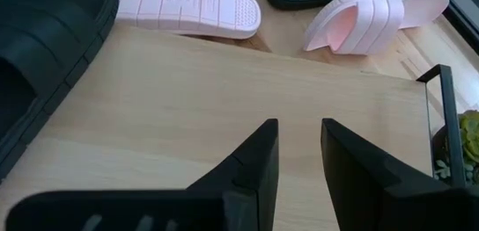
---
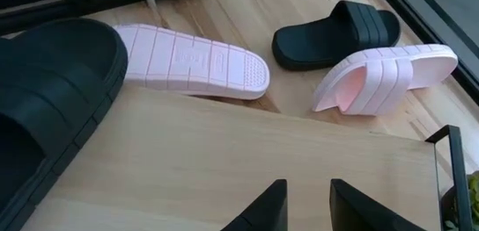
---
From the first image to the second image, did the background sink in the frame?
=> yes
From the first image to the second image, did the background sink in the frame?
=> yes
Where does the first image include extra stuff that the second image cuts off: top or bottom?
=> bottom
